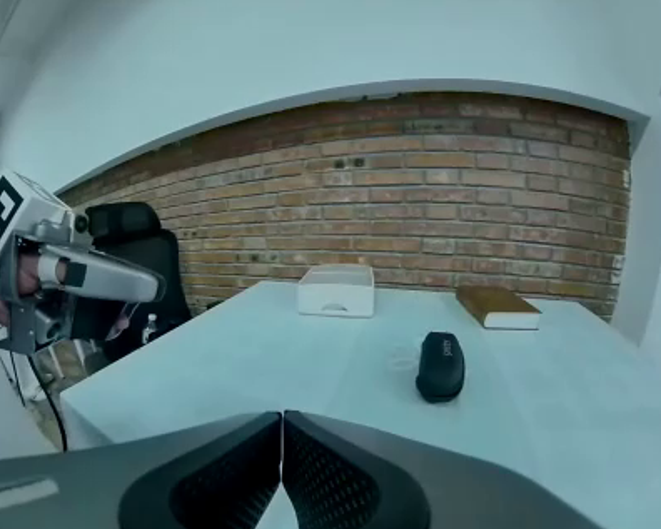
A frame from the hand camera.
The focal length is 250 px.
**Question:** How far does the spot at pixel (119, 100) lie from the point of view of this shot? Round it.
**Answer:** 94 cm, roughly.

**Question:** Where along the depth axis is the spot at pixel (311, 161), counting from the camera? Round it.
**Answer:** I'd say 94 cm.

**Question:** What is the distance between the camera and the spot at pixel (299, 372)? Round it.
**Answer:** Its depth is about 42 cm.

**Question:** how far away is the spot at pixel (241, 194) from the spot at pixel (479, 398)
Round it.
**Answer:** It's about 106 cm.

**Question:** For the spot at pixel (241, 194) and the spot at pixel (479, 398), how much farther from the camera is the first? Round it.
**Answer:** Roughly 69 cm.

